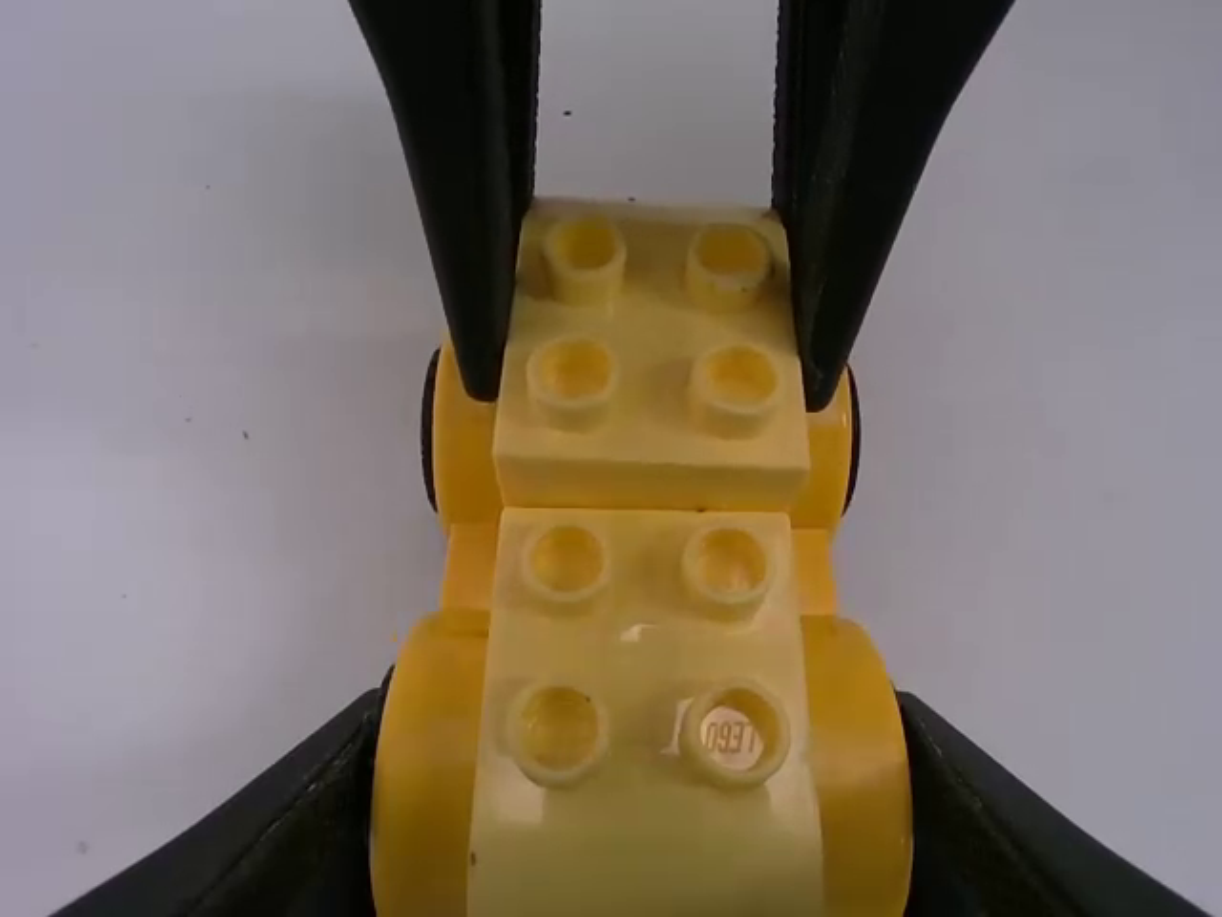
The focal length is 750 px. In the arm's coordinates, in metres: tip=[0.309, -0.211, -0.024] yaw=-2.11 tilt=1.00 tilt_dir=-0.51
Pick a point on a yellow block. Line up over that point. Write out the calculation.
Yellow block: at (646, 778)
Spot straight below the gripper: (631, 736)
Offset right in the image ≈ 0.002 m
Offset up in the image ≈ -0.009 m
Image right, in the arm's axes = (cos(yaw), sin(yaw)) = (cos(-2.11), sin(-2.11)) = (-0.513, -0.858)
Image up, in the arm's axes = (-sin(yaw), cos(yaw)) = (0.858, -0.513)
Move = offset right × image right + offset up × image up = 0.002 × (-0.513, -0.858) + (-0.009) × (0.858, -0.513) = (-0.009, 0.003) m
Target = tip + move = (0.309, -0.211) + (-0.009, 0.003) = (0.300, -0.208) m
Distance to move = √((-0.009)² + 0.003²) = 0.009 m
Lined up before the move (within 0.02 m)? 0.009 < 0.02, so yes
